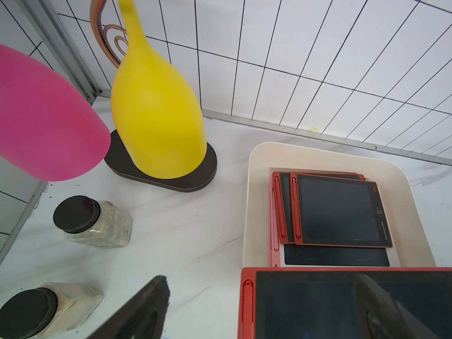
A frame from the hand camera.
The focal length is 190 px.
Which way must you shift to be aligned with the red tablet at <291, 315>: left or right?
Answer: right
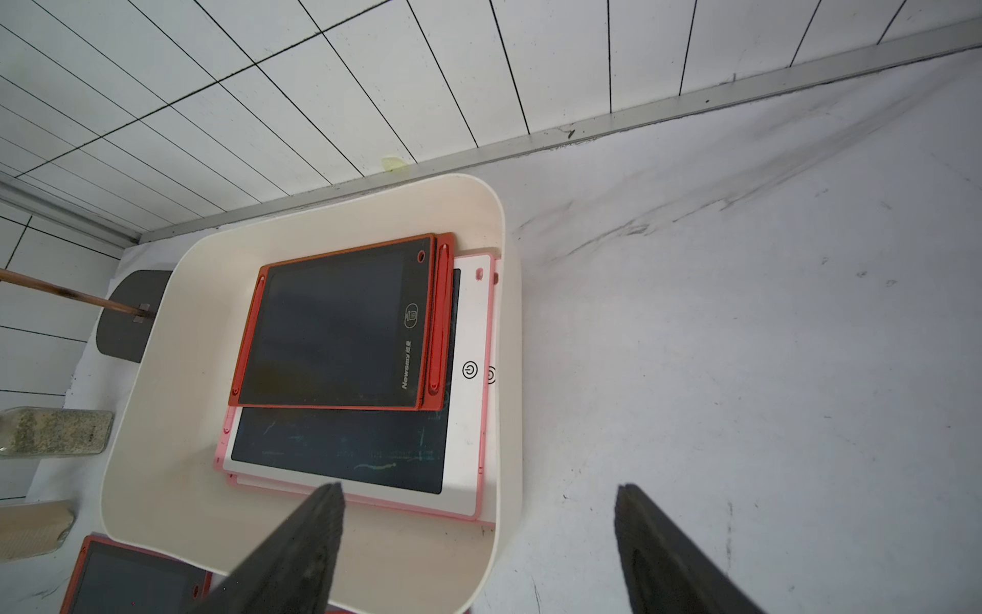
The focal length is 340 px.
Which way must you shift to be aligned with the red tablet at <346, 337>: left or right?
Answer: left
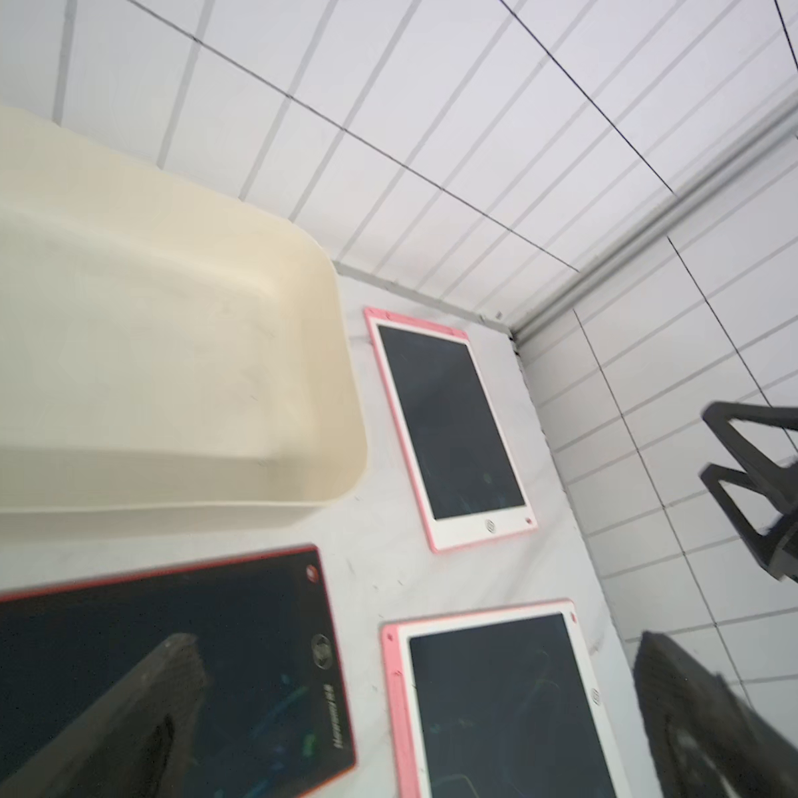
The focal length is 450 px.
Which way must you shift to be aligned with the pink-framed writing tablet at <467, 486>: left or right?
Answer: right
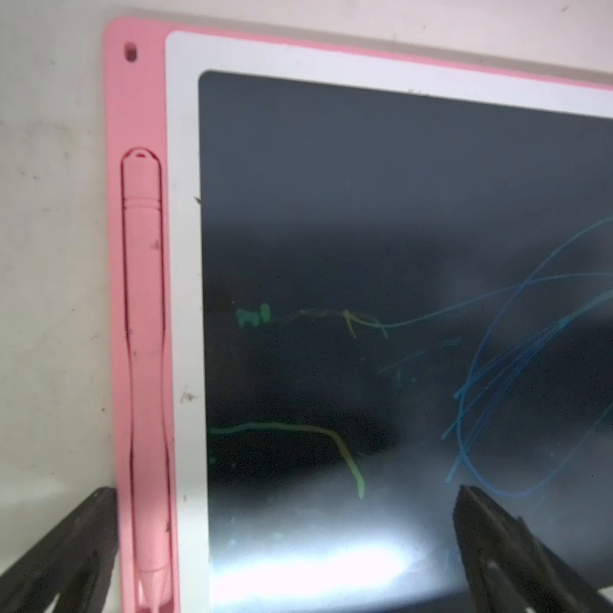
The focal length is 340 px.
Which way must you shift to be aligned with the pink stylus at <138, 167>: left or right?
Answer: left
